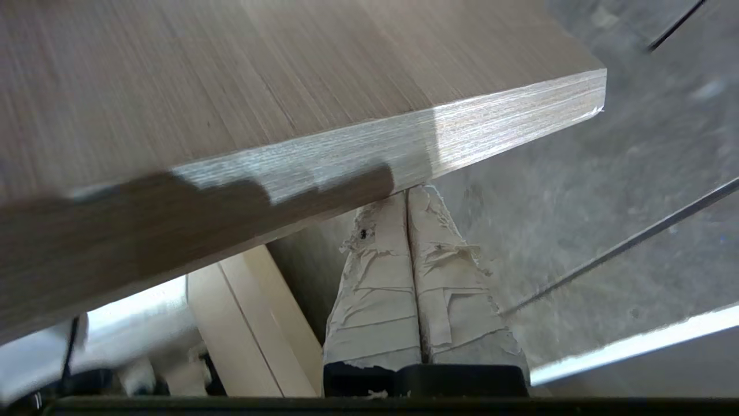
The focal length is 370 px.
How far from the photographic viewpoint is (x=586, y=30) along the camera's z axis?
24.7 cm

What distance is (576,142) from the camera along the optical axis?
0.892 feet

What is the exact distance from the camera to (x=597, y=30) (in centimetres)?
24.3
